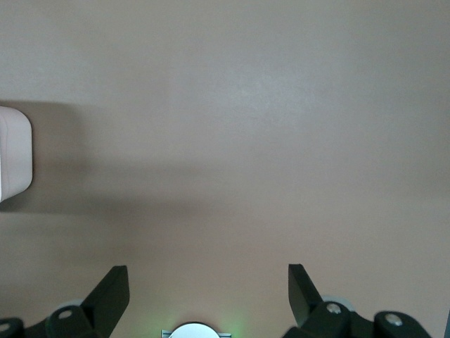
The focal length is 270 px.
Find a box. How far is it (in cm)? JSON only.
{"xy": [14, 155], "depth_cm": 54.8}
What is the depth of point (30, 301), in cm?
69.8
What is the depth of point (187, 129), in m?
0.631
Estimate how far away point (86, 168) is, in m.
0.643
